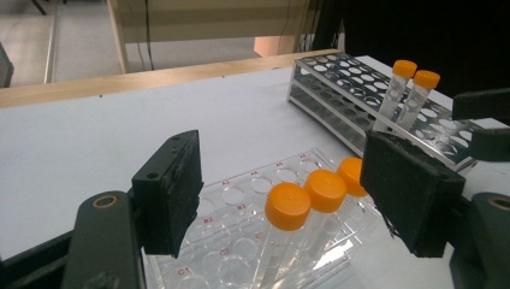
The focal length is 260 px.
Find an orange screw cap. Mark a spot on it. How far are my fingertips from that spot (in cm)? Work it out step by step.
Where the fingertips would meet: pixel (278, 149), depth ≈ 11.2 cm
Orange screw cap: pixel (349, 169), depth ≈ 14.2 cm
Ahead = object depth - fingertip depth = 14.2 - 11.2 = 3.0 cm
Right of the fingertips ≈ 4.1 cm
Down from the fingertips ≈ 1.1 cm
Distance = √(ahead² + right² + down²) = √(3.0² + 4.1² + 1.1²) = 5.2 cm
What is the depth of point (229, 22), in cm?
160.5
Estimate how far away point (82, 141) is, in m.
0.307
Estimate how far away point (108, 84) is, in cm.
44.7
